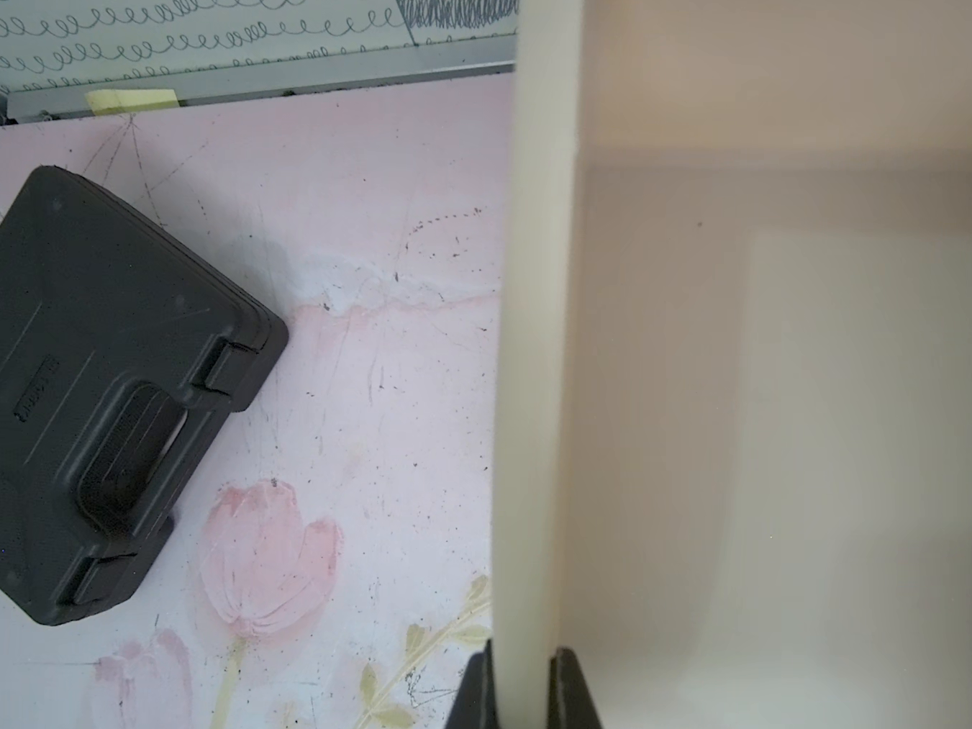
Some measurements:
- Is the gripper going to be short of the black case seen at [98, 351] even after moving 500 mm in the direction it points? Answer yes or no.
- No.
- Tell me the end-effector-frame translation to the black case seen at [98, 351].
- The gripper should go 0.266 m to the left, 0.021 m down and 0.227 m forward.
